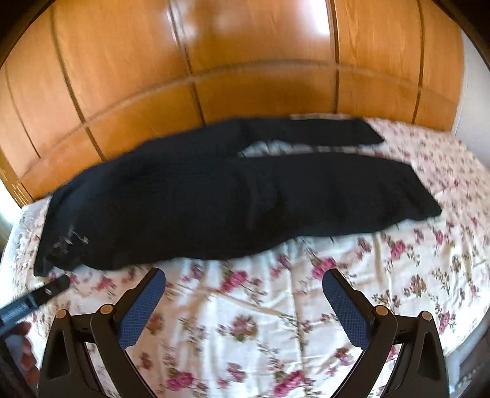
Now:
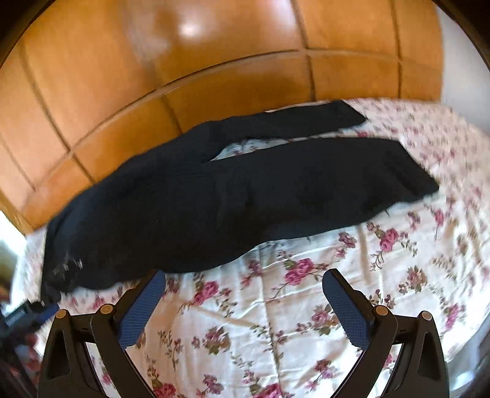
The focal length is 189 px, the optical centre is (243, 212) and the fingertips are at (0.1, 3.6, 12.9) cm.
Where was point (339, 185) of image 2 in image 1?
[359, 197]
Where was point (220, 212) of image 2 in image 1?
[248, 206]
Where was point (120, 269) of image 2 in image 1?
[131, 252]
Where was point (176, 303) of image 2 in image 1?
[201, 290]
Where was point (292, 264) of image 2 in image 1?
[317, 261]
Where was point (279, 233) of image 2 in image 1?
[307, 232]
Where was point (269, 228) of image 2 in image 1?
[298, 226]
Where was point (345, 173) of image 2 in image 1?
[364, 186]
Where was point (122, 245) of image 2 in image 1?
[135, 228]
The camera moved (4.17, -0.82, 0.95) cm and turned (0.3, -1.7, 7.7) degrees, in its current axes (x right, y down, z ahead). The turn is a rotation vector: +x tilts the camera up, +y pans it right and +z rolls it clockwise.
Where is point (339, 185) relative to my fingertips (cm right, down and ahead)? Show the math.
Same point in image 1: (359, 197)
Lens distortion: too large to triangulate
Estimated depth ~ 19.8 cm
Right of the camera ~ 11.2 cm
Down from the camera ~ -3.2 cm
From the fingertips = (right, down, depth) - fingertips = (11.2, -3.2, 19.8) - (0.1, 3.6, 12.9) = (11.1, -6.8, 6.9) cm
Between the fingers? no
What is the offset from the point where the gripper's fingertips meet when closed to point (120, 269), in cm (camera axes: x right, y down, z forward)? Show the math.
Same point in image 1: (131, 252)
Lens distortion: too large to triangulate
Estimated depth ~ 20.7 cm
Right of the camera ~ -16.7 cm
Down from the camera ~ 7.7 cm
From the fingertips = (right, down, depth) - fingertips = (-16.7, 7.7, 20.7) - (0.1, 3.6, 12.9) = (-16.8, 4.1, 7.8) cm
Between the fingers? no
